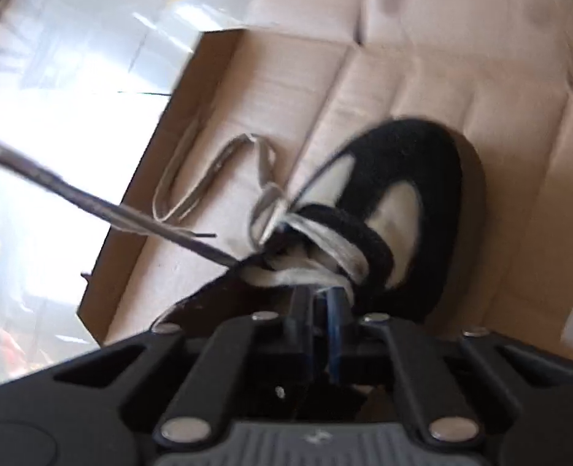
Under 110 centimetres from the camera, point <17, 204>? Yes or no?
yes
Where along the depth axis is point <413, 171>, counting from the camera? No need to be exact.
approx. 20 centimetres
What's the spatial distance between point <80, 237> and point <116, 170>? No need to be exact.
approx. 9 centimetres
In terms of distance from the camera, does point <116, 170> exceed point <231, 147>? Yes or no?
yes
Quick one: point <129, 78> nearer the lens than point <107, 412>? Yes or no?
no
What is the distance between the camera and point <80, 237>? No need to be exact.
approx. 49 centimetres
